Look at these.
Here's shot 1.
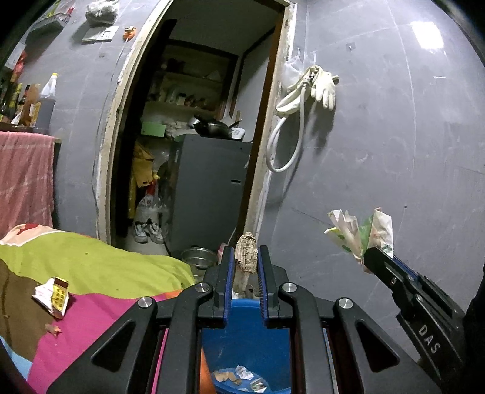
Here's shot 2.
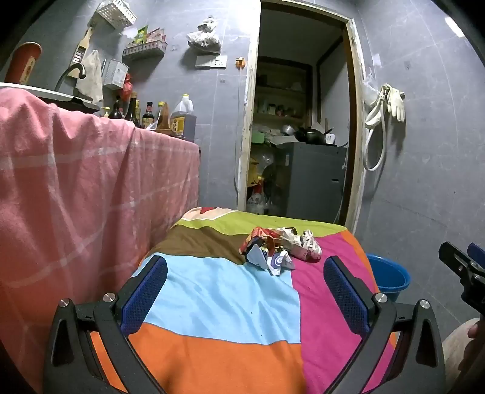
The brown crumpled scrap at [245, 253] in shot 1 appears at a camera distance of 118 millimetres.
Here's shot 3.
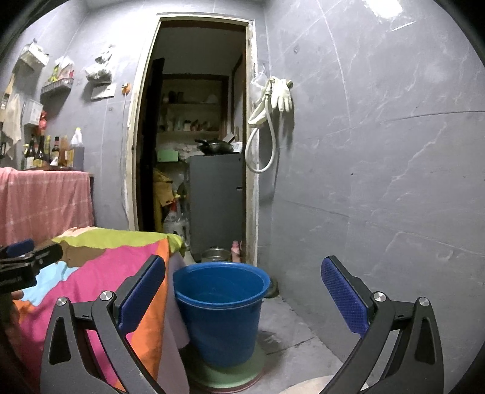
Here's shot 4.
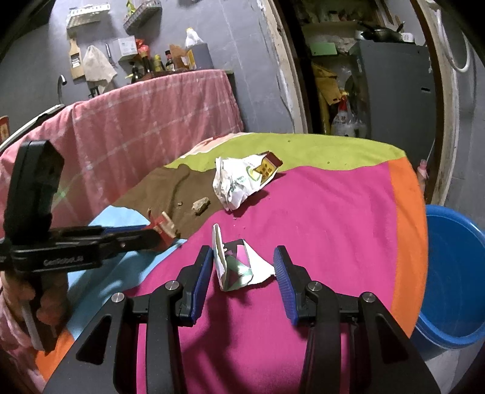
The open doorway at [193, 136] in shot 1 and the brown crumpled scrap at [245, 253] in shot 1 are 1051 millimetres apart.
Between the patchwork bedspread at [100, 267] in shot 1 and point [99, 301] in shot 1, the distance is 84 millimetres.
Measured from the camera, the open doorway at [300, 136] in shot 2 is 1523 millimetres away.
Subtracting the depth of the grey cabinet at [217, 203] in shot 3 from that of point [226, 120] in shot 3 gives 735 millimetres.
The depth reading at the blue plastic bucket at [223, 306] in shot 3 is 346 millimetres.
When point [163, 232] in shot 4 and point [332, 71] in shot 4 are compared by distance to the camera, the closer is point [163, 232] in shot 4.
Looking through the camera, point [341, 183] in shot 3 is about 575 millimetres away.
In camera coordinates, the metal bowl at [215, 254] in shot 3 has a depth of 1350 millimetres.
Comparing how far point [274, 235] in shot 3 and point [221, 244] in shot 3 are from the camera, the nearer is point [274, 235] in shot 3.
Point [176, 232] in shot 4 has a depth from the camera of 180 millimetres.
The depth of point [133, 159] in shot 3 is 896 millimetres.
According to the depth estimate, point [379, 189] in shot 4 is 139 millimetres from the camera.
